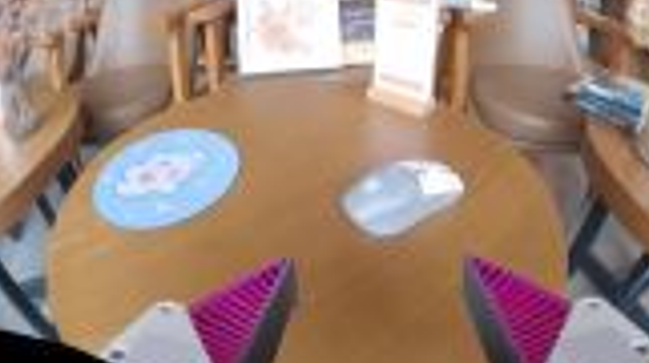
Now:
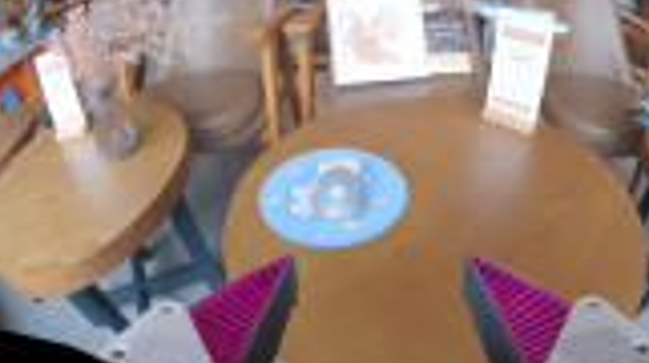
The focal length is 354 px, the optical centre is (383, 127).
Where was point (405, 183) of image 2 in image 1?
[238, 166]
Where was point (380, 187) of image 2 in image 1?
[211, 169]
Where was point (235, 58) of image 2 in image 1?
[158, 53]
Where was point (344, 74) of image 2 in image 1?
[250, 63]
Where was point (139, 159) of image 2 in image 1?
[31, 140]
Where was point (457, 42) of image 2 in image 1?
hidden
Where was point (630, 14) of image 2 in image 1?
[594, 13]
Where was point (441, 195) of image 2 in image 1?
[275, 181]
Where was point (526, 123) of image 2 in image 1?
[417, 103]
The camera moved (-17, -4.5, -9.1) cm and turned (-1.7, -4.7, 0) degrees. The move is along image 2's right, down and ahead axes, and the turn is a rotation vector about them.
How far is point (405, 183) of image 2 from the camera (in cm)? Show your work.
In image 1: (238, 166)
Lens distortion: too large to triangulate
Estimated depth ≈ 50.1 cm
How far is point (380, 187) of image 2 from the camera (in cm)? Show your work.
In image 1: (211, 169)
Lens distortion: too large to triangulate
Estimated depth ≈ 49.2 cm
